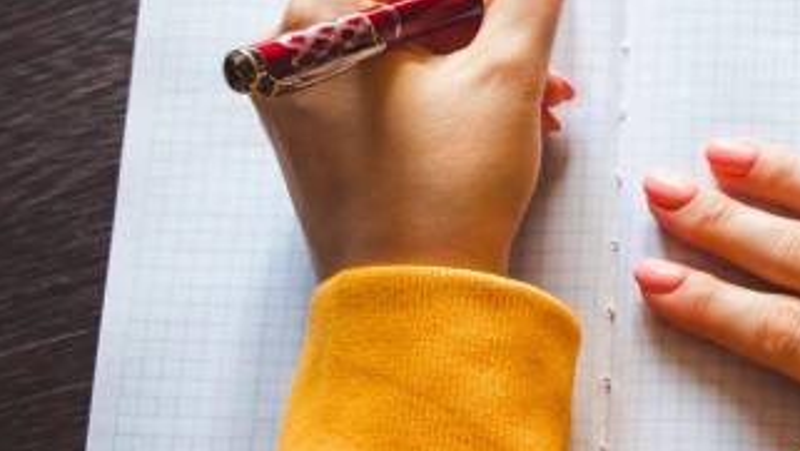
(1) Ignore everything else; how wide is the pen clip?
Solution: 0.4 cm
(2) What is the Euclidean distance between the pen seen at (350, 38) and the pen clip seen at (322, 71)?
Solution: 1.1 cm
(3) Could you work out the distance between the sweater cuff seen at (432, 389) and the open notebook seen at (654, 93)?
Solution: 11.1 cm
